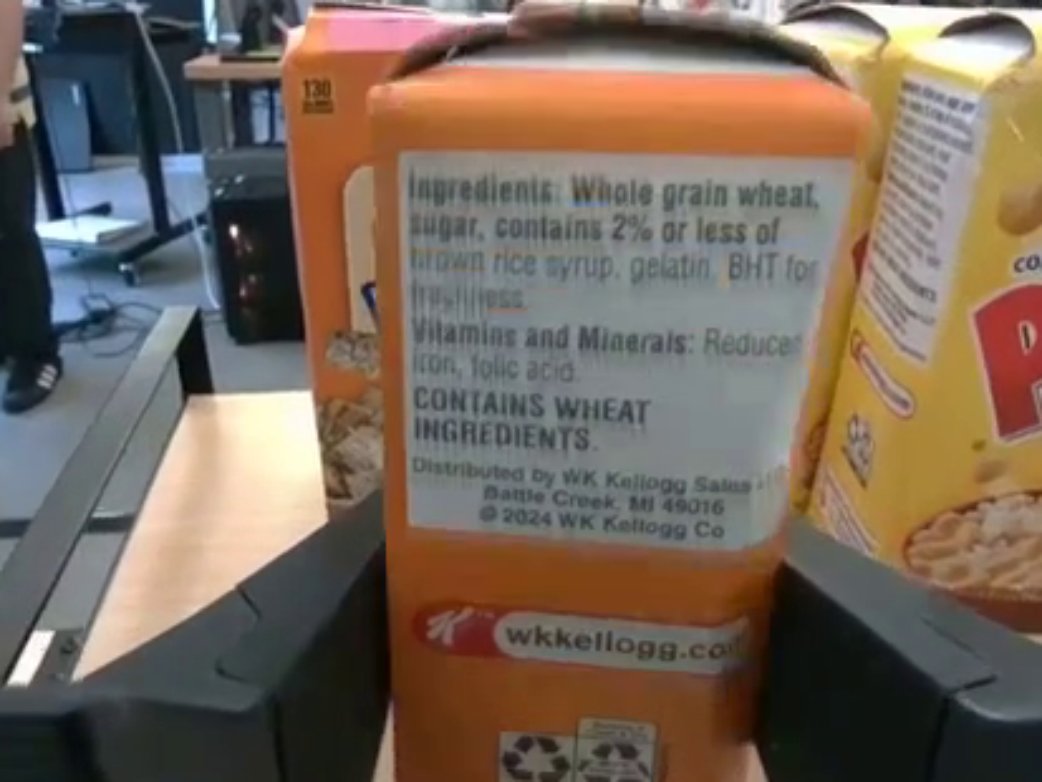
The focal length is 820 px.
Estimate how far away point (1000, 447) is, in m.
0.163
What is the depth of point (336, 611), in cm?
7.2
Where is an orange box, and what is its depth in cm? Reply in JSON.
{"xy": [619, 147], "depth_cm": 6.4}
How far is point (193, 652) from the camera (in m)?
0.063
